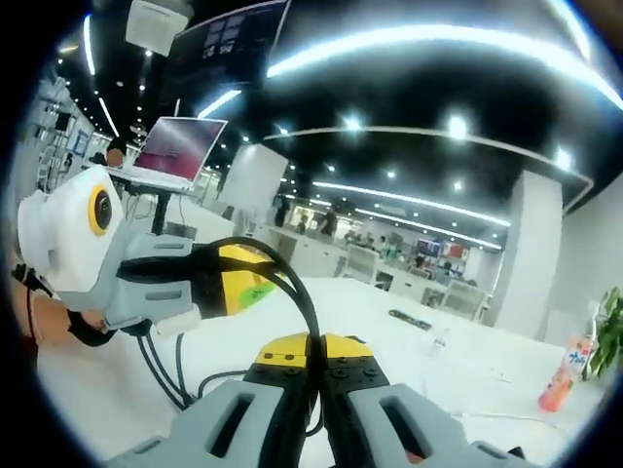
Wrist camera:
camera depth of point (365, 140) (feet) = 11.2
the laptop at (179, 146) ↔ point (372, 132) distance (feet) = 10.6
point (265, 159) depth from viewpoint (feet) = 14.3
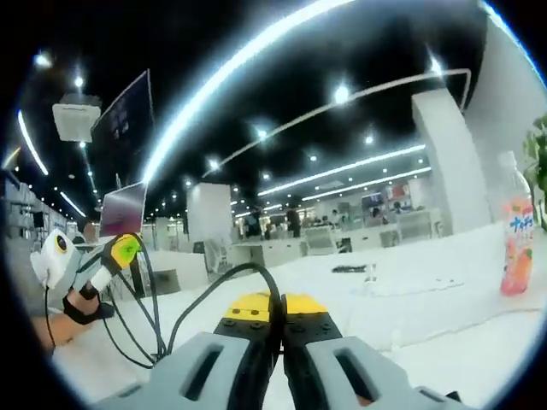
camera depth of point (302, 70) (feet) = 6.3
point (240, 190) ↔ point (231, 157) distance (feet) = 5.1
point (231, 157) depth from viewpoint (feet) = 12.2
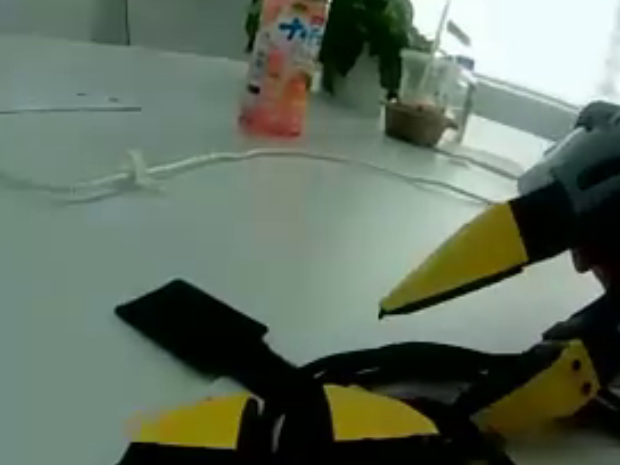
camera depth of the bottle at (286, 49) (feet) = 1.3
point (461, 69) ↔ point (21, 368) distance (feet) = 2.1
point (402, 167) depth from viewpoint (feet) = 1.6
